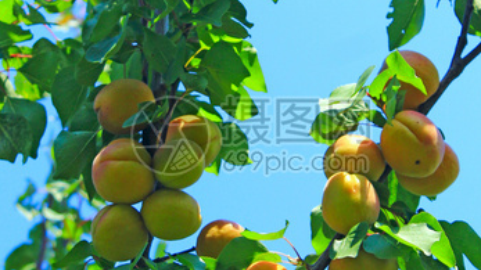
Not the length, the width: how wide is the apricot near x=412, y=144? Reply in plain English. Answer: 5 centimetres wide.
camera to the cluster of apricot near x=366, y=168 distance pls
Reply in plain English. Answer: The cluster of apricot near x=366, y=168 sits about 91 centimetres away.
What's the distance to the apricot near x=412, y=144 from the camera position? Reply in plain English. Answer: The apricot near x=412, y=144 sits about 89 centimetres away.
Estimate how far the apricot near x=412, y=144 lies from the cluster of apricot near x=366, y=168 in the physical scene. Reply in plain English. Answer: Approximately 4 centimetres.
